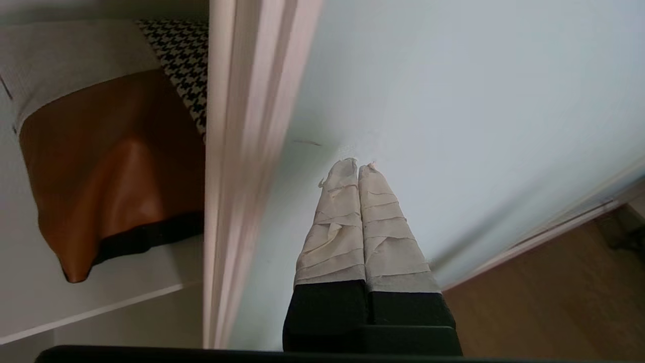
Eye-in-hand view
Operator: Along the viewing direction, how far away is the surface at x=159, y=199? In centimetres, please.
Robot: Approx. 41.5cm.
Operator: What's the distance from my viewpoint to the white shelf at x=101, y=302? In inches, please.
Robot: Approx. 14.8in.
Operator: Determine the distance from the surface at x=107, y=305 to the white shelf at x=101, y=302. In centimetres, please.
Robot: Approx. 0.8cm.
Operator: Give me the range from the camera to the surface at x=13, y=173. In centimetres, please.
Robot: Approx. 42.9cm.
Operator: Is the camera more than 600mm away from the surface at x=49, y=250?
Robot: No.
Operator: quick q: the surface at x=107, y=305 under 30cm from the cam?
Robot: No.
